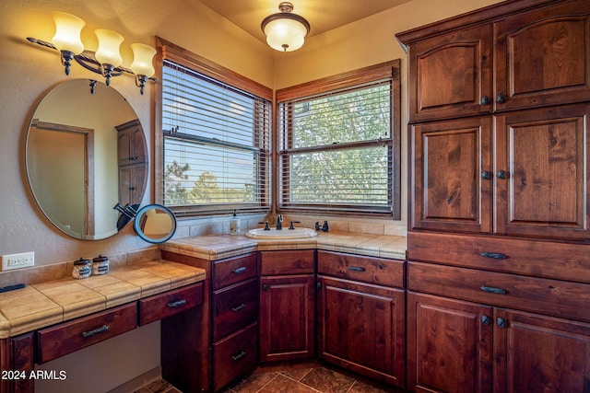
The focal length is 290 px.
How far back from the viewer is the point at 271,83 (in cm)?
311

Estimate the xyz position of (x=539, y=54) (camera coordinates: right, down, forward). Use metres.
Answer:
(1.24, -0.72, 1.49)

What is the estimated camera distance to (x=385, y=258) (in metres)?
1.90

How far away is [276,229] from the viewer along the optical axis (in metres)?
2.63

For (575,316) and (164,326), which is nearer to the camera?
(575,316)

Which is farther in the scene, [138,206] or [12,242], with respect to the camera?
[138,206]

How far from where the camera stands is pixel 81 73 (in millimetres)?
1728

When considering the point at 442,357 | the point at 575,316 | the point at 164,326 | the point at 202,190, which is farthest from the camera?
the point at 202,190

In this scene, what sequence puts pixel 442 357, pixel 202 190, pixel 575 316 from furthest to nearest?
pixel 202 190, pixel 442 357, pixel 575 316

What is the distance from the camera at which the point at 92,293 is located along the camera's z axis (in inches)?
55.0

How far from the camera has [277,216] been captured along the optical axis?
2979 millimetres

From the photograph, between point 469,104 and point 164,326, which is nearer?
point 469,104

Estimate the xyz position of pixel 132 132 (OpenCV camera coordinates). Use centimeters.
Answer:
(-109, -42, 196)

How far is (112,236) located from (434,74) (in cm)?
222

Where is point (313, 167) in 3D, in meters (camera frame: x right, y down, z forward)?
(0.19, -0.28, 2.89)

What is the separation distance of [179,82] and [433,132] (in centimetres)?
185

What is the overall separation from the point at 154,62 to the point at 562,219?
2609 mm

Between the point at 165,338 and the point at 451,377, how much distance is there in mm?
1840

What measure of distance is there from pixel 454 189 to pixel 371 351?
1.17m

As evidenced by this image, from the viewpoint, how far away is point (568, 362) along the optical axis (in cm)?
142

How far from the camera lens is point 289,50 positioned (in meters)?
2.29

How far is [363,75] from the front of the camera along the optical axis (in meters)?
2.55

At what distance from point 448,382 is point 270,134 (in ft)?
8.19
